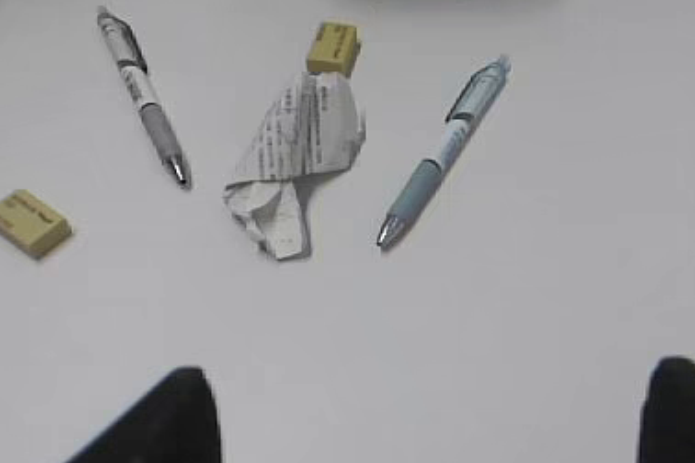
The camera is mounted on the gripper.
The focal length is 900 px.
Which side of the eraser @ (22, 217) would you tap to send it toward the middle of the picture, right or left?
Left

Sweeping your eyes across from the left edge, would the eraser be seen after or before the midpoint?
Before

